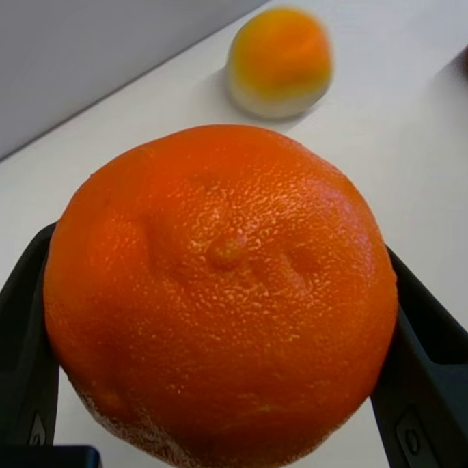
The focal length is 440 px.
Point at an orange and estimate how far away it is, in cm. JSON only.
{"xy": [220, 298], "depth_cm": 6.7}
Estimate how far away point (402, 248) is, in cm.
25.7
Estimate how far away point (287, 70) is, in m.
0.238
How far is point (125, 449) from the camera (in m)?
0.205
